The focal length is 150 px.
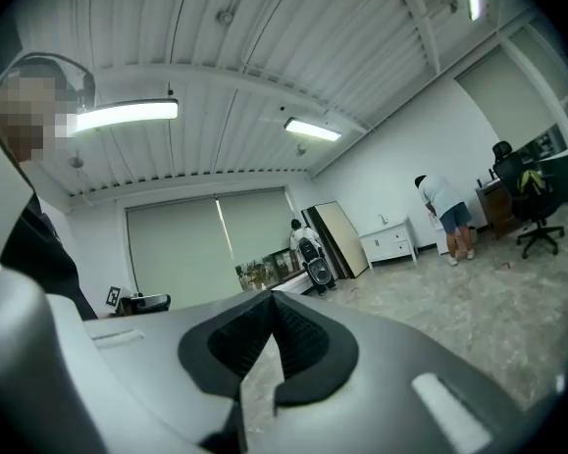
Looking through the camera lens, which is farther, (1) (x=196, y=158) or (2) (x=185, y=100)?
(1) (x=196, y=158)

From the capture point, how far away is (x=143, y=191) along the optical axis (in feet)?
6.43

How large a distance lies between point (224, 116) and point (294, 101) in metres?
0.94

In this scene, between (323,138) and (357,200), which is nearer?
(323,138)

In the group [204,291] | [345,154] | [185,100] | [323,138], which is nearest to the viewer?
[185,100]

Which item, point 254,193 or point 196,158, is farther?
point 254,193

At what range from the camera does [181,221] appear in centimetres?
248.4

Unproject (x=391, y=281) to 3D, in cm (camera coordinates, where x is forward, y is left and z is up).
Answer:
(209.2, -176.5, -91.1)

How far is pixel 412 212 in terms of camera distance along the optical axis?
2.52m

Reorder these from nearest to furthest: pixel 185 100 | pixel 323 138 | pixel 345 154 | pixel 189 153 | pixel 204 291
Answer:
1. pixel 185 100
2. pixel 189 153
3. pixel 204 291
4. pixel 323 138
5. pixel 345 154

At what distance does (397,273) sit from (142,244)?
456.0 centimetres

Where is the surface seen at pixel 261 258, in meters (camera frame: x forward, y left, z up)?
(3.120, 0.479, -0.674)

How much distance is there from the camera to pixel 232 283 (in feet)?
8.80

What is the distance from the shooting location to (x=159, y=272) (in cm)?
207.1

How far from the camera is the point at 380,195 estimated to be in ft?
9.90

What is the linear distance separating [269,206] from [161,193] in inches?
92.24

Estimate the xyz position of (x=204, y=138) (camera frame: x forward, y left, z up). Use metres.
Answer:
(1.787, 1.154, 1.287)

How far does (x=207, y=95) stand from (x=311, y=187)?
11.544 feet

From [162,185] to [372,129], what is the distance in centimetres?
451.2

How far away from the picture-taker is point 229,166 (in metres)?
2.71

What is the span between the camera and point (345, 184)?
3659 mm

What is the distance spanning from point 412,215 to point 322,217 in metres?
1.96

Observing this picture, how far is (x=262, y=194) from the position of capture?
11.723ft
